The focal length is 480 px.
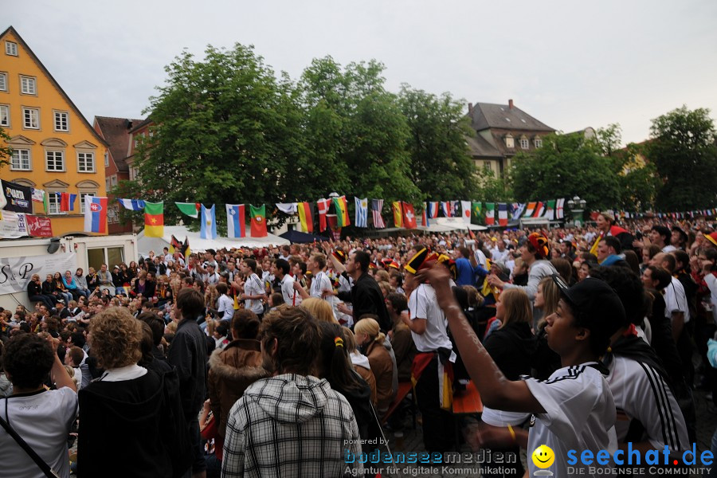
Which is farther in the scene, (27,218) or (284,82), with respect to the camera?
(284,82)

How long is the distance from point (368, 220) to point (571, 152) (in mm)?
22317

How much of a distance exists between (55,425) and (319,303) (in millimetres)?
2058

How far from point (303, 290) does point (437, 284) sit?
4453mm

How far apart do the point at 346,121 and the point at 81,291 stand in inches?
807

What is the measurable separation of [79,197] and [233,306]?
3757 cm

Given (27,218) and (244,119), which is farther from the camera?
(244,119)

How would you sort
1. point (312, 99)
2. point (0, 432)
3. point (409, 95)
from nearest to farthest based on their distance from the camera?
1. point (0, 432)
2. point (312, 99)
3. point (409, 95)

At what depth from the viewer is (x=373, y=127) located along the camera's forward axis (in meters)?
33.8

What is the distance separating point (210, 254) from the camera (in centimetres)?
1666

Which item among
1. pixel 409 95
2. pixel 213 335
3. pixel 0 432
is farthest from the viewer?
pixel 409 95

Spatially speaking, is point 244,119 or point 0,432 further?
point 244,119

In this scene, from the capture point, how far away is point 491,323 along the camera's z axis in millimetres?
5805

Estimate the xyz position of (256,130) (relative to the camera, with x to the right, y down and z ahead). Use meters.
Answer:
(-5.87, -6.29, 27.83)

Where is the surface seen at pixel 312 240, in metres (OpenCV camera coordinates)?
(-2.58, 0.11, 27.16)

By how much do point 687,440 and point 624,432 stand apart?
0.25m

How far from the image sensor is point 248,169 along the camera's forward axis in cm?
2850

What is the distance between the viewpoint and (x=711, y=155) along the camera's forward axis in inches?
1966

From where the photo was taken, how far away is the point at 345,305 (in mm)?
6398

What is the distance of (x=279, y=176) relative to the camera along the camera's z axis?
30.3 meters

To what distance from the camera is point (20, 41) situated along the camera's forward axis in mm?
36875

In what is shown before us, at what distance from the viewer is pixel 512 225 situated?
42.3 m

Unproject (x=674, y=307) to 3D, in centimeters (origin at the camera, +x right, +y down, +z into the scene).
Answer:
(305, 66, 465)
